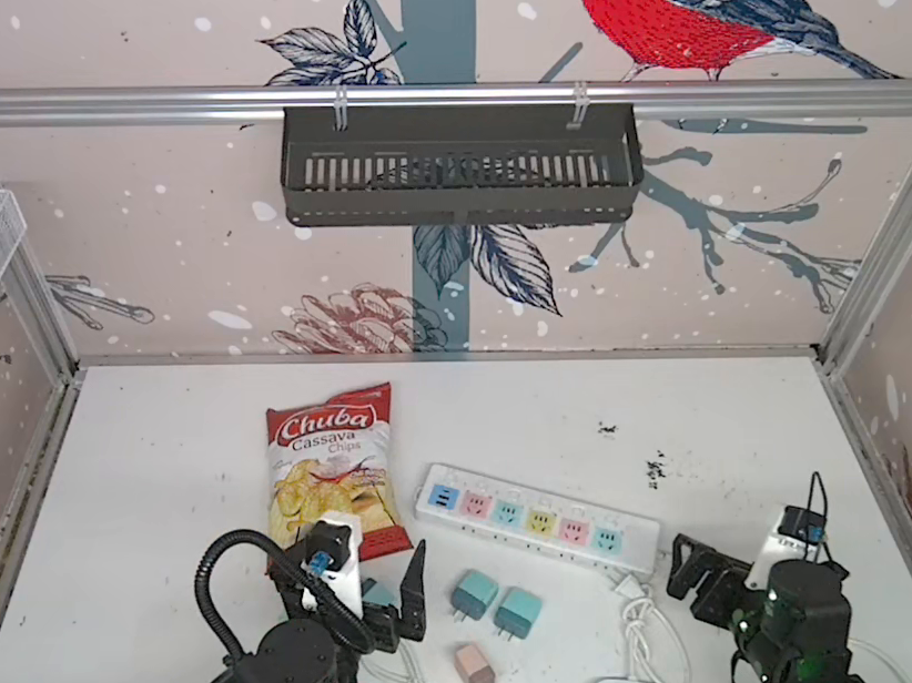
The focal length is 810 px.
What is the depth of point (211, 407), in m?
1.176
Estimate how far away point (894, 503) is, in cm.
112.0
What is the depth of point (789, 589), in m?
0.679
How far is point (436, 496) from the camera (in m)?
1.038
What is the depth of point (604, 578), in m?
0.979
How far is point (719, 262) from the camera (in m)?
1.165
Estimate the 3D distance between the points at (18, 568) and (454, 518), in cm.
55.6
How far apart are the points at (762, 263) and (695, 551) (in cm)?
55.1
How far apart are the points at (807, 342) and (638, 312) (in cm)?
28.6
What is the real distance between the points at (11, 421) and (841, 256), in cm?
121.9
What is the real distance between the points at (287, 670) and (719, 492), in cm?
71.4
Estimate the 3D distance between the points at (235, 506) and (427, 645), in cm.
32.3
